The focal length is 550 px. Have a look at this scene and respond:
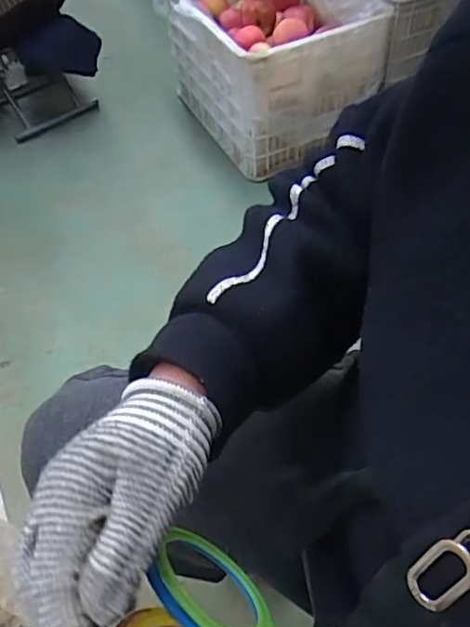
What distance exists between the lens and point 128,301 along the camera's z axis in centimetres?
111.2

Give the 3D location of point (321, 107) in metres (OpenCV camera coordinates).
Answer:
(0.182, -0.428, 1.189)

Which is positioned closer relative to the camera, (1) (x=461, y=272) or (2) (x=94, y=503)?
(1) (x=461, y=272)

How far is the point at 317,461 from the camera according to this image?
41.3cm

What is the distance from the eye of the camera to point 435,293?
0.21m

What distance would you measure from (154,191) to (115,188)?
10.8 centimetres

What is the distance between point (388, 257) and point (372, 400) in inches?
2.40

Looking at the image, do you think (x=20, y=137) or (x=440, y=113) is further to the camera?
(x=20, y=137)

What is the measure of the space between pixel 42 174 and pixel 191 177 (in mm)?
385

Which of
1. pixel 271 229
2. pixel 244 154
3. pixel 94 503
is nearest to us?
pixel 94 503

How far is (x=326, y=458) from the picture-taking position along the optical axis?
41.3cm

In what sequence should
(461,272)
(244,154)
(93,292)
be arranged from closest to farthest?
(461,272), (93,292), (244,154)

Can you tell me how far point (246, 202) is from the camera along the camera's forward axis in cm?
123.9

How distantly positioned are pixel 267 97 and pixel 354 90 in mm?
192

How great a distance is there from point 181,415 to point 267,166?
107.2 centimetres

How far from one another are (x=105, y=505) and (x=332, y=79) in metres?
1.11

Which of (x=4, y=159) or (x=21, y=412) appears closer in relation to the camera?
(x=21, y=412)

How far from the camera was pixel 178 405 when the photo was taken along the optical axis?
0.854ft

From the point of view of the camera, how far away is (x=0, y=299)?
1126mm

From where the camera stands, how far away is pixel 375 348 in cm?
24.1

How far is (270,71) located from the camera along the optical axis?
3.573 ft

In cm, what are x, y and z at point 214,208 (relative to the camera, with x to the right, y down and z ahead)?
(-4.6, -22.8, 123.4)

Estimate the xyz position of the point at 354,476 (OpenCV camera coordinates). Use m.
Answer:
(0.065, 0.089, 0.292)
